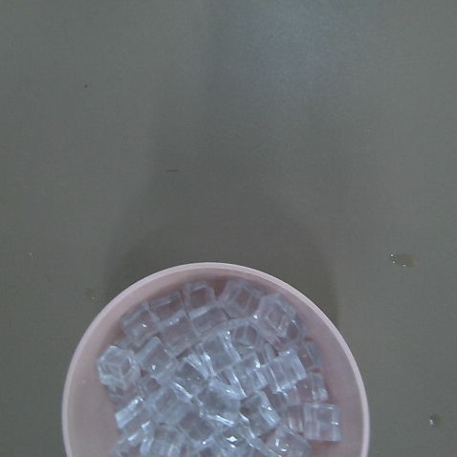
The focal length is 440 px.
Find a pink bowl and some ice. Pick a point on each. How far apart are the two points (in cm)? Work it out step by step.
Pink bowl: pixel (91, 435), depth ~ 31.8 cm
Ice: pixel (320, 425), depth ~ 32.1 cm
Difference in the image plane ~ 16.6 cm
Depth difference = 32.1 - 31.8 = 0.3 cm
Distance = sqrt(difference in the image plane**2 + depth difference**2) = sqrt(16.6**2 + 0.3**2) = 16.6 cm
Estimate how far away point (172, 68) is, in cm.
40.9
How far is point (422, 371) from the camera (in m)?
0.37
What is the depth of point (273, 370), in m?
0.32
